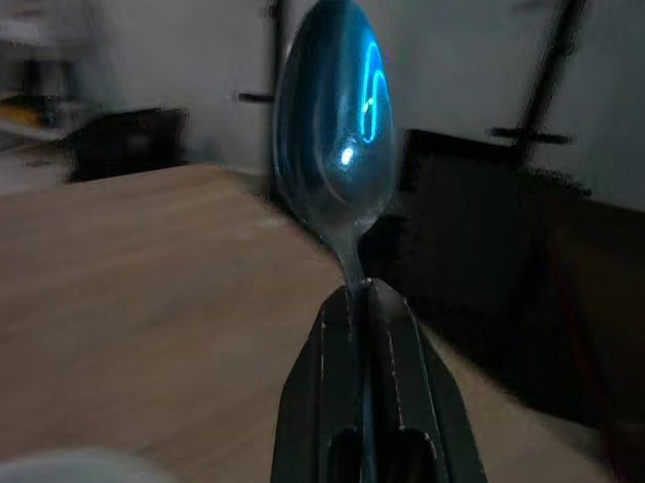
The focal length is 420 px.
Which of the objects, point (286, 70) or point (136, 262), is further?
point (136, 262)

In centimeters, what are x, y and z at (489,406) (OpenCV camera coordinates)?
(12.3, 12.2, 31.3)

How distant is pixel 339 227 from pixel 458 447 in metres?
0.067

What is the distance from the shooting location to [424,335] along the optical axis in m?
0.082

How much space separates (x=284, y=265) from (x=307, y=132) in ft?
1.106

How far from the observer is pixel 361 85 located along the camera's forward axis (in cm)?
11.8

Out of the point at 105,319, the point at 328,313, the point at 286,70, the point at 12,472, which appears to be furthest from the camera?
the point at 105,319

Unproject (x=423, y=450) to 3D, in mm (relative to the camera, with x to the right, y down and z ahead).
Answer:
(15, 32, 65)

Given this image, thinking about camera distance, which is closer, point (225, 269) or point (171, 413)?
point (171, 413)

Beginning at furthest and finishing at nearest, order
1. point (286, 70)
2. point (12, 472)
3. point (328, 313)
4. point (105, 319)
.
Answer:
point (105, 319), point (12, 472), point (286, 70), point (328, 313)

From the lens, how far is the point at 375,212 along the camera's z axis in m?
0.124

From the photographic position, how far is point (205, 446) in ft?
0.862

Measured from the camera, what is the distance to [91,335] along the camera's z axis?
335 millimetres

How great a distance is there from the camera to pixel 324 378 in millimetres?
72

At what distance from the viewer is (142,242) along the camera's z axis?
45.8 cm

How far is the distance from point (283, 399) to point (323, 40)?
0.299ft

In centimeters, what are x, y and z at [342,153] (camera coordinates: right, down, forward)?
(0.6, -2.4, 11.6)

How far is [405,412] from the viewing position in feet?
0.216

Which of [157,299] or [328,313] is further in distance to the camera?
[157,299]

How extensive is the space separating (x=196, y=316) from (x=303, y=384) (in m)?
0.312

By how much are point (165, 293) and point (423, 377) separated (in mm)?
355

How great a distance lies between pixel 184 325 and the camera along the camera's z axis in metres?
0.353
